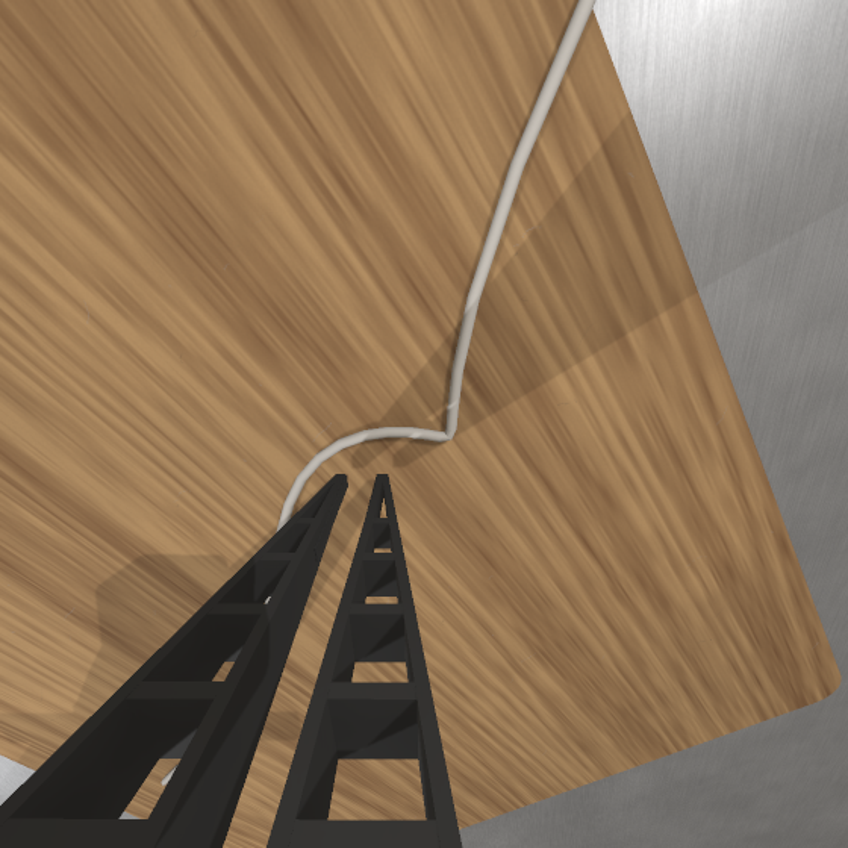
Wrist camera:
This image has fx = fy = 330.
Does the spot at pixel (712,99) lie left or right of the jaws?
right

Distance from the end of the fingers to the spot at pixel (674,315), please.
11.9 cm

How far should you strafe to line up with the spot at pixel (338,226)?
0.2 cm to the left

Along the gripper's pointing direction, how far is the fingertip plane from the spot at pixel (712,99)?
0.8 cm

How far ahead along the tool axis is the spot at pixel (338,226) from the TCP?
0.6 cm

